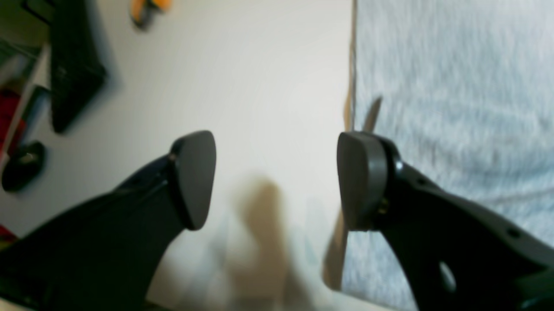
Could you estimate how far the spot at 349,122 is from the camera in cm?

18.4

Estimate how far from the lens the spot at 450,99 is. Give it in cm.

15.4

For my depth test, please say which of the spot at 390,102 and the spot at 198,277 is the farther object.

spot at 198,277

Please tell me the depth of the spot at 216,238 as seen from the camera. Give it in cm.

21.1

